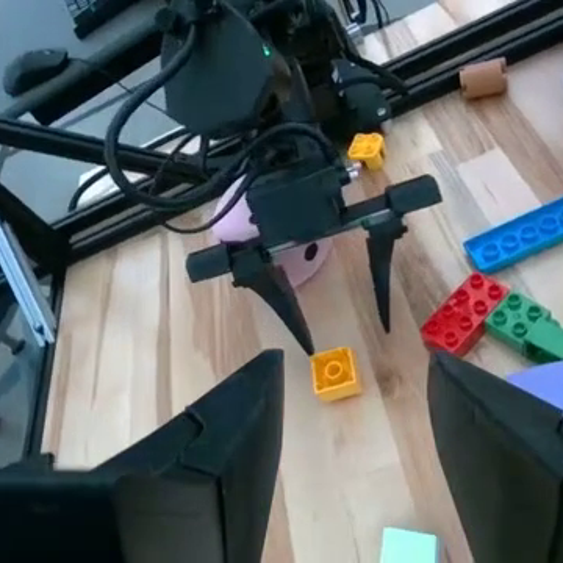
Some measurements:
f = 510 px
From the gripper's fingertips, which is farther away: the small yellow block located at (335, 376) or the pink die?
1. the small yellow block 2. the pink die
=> 2
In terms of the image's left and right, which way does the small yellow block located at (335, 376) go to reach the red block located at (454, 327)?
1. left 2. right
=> 2
